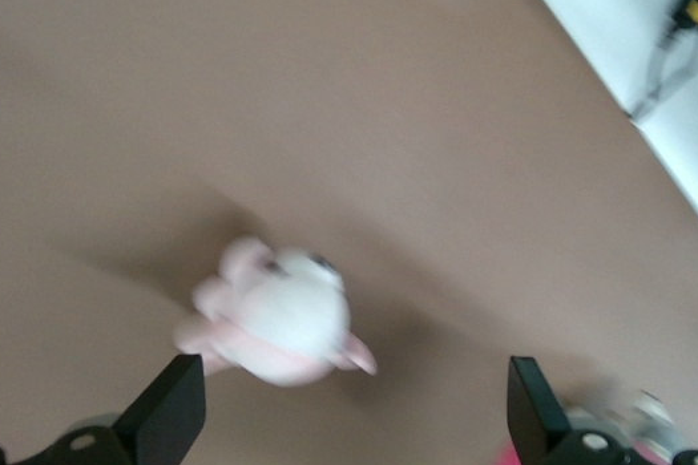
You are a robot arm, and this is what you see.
**Question:** Which way is the toy at (273, 319) from the fingertips, left or right, and how far? Measure in meters.
**Answer:** 0.080 metres left.

**Question:** If I'm looking through this camera, how far away is the toy at (273, 319)? Measure in meters.
**Answer:** Roughly 0.403 metres.

